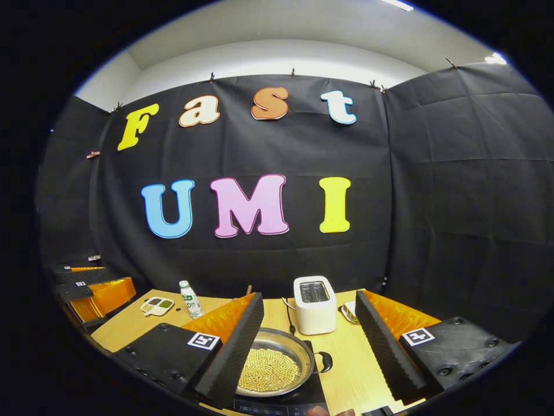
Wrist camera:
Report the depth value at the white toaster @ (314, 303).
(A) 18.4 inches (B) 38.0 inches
A

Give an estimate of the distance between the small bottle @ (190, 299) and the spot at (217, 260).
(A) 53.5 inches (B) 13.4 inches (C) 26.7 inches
B

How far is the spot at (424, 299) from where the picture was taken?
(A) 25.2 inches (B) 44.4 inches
A

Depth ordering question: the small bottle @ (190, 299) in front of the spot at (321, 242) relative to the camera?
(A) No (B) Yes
B

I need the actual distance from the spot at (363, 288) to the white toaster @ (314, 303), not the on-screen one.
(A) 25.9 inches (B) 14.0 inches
A

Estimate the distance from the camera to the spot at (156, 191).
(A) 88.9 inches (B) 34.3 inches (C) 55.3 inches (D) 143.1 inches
B

